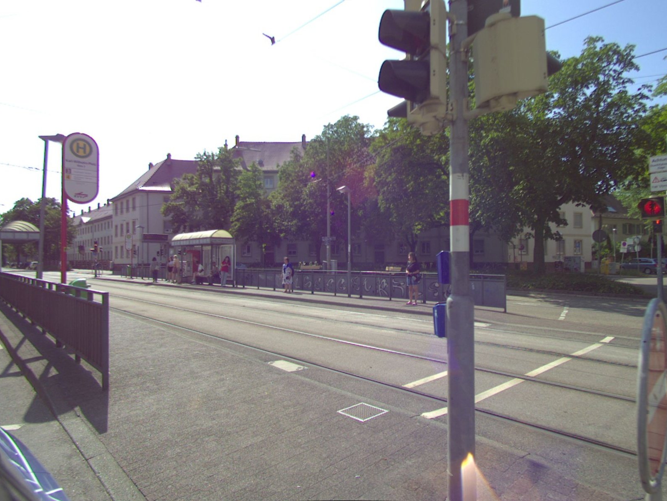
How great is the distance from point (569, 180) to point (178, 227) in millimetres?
41524

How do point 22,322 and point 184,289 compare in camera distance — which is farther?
point 184,289

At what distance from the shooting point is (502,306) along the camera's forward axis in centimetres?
1095

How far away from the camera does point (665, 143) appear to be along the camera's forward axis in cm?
1740

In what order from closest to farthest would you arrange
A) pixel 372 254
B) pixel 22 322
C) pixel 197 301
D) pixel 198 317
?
1. pixel 22 322
2. pixel 198 317
3. pixel 197 301
4. pixel 372 254

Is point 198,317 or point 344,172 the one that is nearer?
point 198,317

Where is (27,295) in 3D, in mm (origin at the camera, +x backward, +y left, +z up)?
(-9104, 6484, -931)

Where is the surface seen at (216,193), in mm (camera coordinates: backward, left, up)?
(-53996, 15036, 7147)

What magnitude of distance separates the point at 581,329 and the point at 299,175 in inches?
1350

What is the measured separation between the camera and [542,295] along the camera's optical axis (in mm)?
18024

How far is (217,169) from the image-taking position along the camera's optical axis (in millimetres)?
50237

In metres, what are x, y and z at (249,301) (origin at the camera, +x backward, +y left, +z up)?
(-16.36, 3.25, -1.92)

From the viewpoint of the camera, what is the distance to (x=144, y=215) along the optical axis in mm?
54046

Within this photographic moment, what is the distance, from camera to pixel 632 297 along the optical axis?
15.6 m

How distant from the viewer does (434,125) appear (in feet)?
8.77

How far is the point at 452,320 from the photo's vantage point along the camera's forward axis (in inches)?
392

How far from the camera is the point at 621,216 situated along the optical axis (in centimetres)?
5571

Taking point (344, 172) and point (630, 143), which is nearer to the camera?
point (630, 143)

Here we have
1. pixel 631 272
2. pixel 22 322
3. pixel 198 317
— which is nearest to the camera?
pixel 22 322

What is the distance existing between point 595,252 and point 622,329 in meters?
51.4

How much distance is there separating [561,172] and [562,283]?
475 cm

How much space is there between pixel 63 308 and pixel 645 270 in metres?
46.6

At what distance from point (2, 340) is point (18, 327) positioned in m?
1.38
